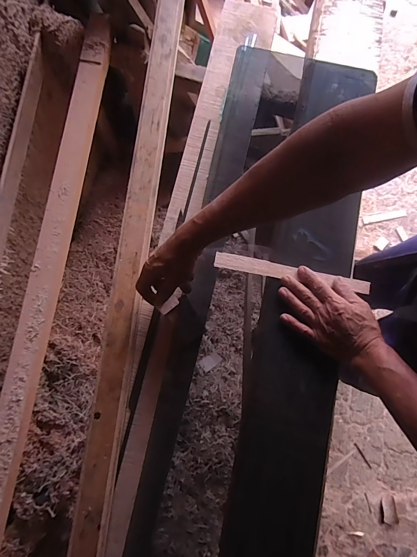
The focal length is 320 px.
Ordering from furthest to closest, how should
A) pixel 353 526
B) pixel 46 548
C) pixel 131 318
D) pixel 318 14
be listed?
pixel 353 526 → pixel 46 548 → pixel 318 14 → pixel 131 318

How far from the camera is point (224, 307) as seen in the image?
1156 millimetres

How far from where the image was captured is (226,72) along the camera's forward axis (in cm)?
67.1

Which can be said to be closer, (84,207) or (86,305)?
(86,305)

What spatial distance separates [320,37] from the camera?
63.4 cm

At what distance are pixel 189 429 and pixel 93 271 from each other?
1.883ft

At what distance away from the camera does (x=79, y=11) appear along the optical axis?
79.6cm

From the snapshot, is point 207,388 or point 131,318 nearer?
point 131,318

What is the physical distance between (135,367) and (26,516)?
506 mm

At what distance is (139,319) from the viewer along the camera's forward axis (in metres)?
0.568

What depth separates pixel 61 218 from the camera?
25.08 inches

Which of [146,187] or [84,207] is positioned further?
[84,207]

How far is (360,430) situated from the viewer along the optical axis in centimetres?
112.6

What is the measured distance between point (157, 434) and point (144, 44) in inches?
39.49

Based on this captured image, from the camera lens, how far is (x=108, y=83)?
41.51 inches

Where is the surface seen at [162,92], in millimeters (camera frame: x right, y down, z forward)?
(-94, -374, 655)

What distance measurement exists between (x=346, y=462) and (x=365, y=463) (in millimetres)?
67

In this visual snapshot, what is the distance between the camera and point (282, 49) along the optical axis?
117.1 cm

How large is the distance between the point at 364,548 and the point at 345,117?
4.395 ft

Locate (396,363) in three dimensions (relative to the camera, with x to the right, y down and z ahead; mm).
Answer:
(259, 118, 435)

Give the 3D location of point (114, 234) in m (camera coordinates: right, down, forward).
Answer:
(-0.316, -0.147, 1.083)

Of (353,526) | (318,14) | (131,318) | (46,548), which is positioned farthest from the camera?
(353,526)

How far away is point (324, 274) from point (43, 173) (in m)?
0.738
